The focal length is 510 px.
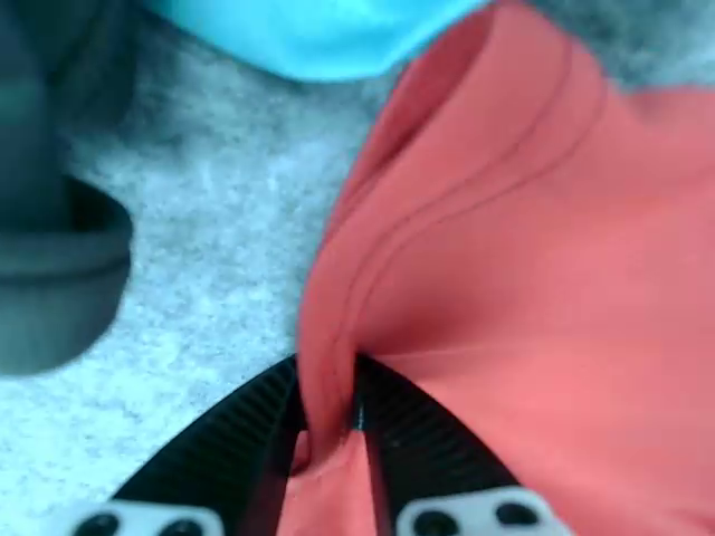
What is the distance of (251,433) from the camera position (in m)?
0.092

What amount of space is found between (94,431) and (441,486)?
9.0cm

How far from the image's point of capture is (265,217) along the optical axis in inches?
3.28

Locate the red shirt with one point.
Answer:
[536, 280]

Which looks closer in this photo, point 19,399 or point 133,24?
point 133,24

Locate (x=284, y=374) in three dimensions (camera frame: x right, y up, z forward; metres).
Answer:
(-0.013, -0.024, 0.108)

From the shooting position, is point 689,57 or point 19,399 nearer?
point 689,57

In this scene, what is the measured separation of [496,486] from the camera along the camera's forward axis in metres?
0.080

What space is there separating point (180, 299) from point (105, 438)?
57 mm

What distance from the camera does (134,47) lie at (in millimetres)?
65

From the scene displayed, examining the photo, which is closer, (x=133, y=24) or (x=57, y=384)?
(x=133, y=24)

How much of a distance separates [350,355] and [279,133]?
53 mm

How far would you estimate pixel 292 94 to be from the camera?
69 mm

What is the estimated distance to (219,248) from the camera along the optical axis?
0.287ft

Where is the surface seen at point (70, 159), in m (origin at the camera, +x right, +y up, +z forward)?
(-0.041, 0.015, 0.076)

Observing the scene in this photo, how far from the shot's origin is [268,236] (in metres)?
0.086

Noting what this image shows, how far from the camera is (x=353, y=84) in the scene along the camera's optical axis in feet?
0.225

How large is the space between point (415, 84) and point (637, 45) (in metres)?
0.028
